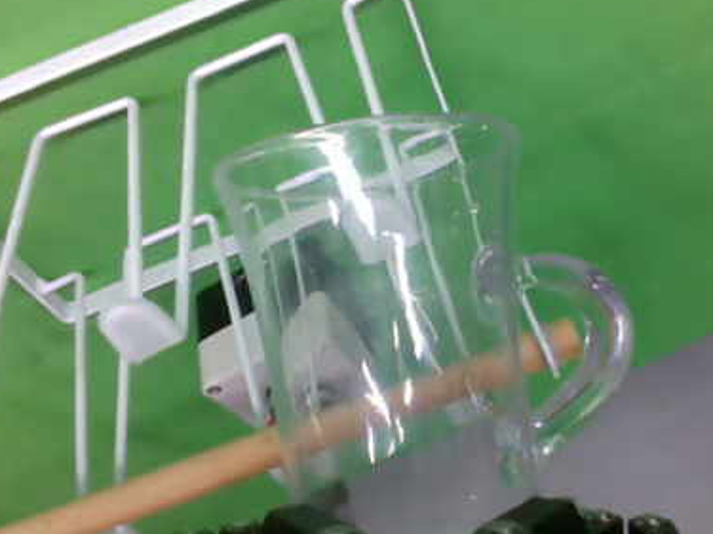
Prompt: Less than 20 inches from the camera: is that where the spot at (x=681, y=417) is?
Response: No

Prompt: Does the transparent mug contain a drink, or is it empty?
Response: The mug appears to be empty.

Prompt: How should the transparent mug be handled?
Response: It should be gripped gently and kept from knocking against the rack, as it may be breakable.

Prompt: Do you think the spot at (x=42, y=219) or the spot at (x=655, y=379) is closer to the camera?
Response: The spot at (x=42, y=219) is in front.

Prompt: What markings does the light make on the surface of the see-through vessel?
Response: The light makes bright white streaks of glare on its surface.

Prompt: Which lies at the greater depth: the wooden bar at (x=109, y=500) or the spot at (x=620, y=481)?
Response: Farther: the spot at (x=620, y=481)

